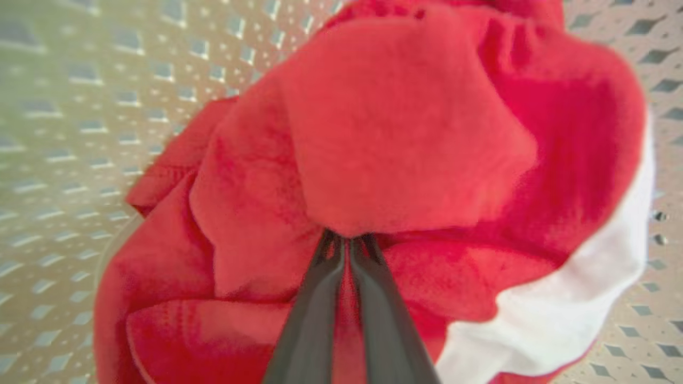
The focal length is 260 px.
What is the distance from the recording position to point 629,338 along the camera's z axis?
4.32 inches

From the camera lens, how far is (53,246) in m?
0.099

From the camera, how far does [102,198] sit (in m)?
0.108

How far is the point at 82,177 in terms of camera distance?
9.3 centimetres

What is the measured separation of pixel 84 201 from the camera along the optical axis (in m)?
0.102

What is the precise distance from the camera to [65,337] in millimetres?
115

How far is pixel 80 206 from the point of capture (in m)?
0.102
